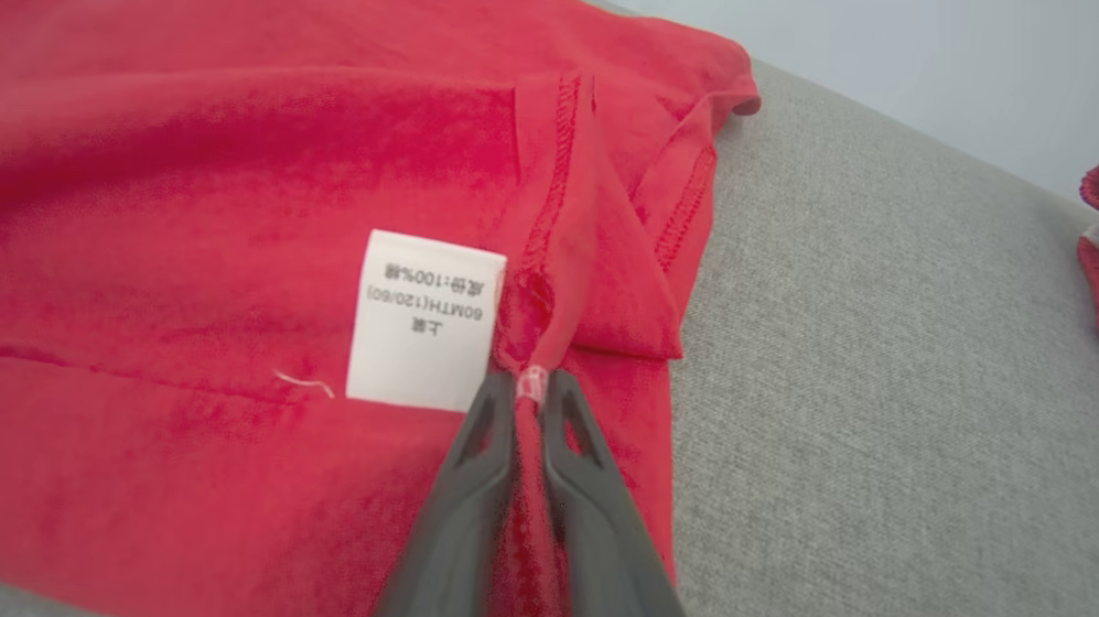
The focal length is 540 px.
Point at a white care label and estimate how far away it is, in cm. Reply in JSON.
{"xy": [431, 280], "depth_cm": 10.3}
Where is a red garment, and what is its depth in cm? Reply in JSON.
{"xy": [152, 109], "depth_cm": 10.9}
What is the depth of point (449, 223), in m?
0.131
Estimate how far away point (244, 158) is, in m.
0.118
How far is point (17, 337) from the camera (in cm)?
10.2
